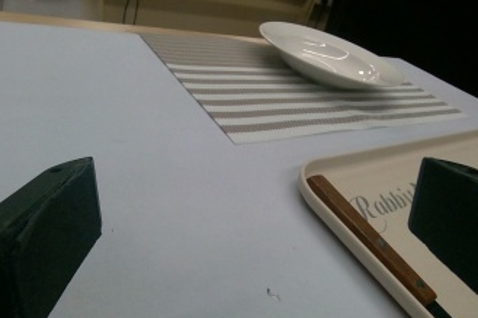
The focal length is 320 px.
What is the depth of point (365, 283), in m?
0.177
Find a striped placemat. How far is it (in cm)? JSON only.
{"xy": [291, 98], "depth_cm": 36.1}
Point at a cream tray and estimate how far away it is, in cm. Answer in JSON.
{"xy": [378, 166], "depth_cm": 28.2}
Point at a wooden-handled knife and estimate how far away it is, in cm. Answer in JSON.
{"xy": [371, 240], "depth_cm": 18.6}
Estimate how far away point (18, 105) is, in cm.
22.4
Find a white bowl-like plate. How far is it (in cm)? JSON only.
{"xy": [330, 55], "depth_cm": 50.9}
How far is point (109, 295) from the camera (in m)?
0.138
